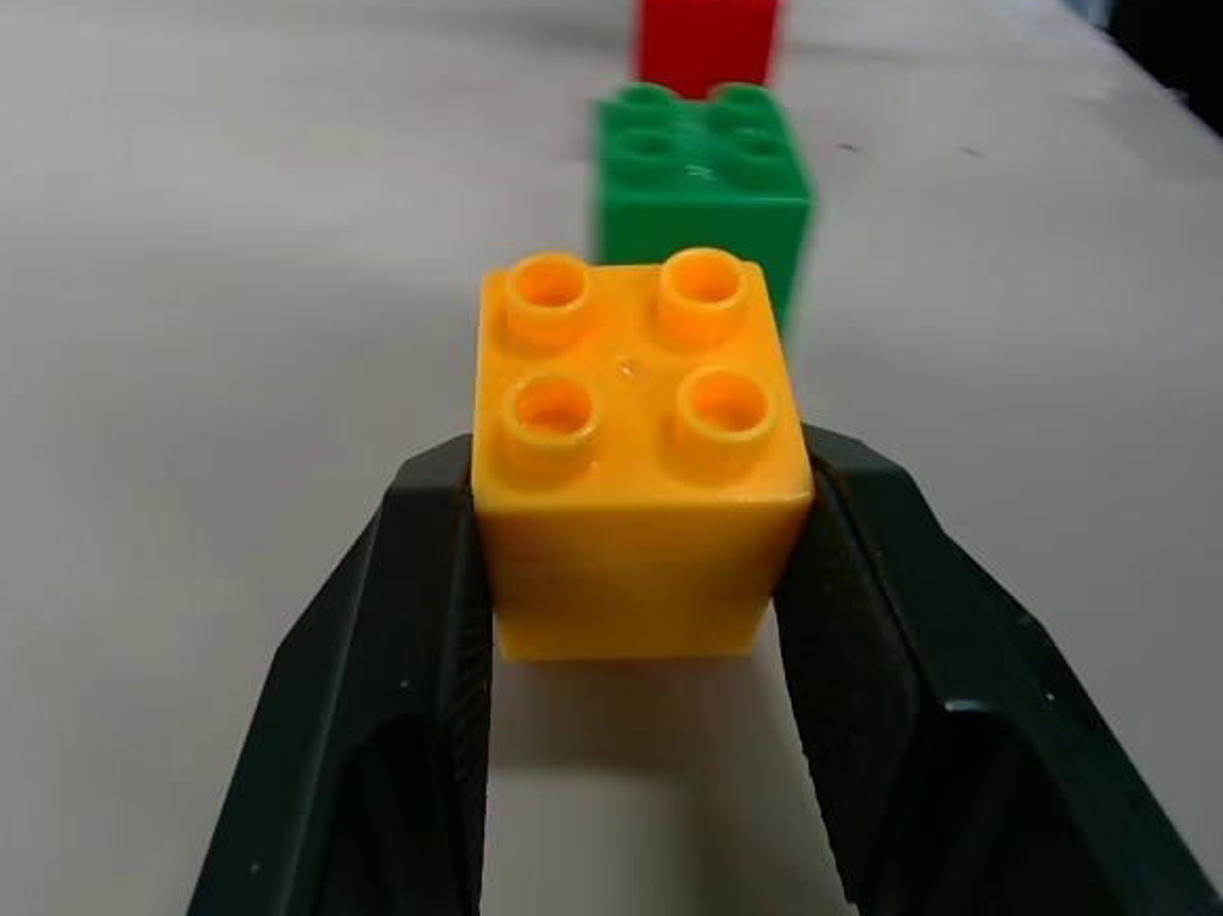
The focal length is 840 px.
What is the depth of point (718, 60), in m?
0.193
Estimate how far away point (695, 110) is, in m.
0.140
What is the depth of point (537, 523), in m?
0.078
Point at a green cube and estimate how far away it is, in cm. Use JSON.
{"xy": [691, 173], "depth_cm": 12.4}
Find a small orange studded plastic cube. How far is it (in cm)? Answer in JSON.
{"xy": [640, 483], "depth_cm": 7.7}
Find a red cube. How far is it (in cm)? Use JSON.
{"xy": [706, 32], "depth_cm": 19.0}
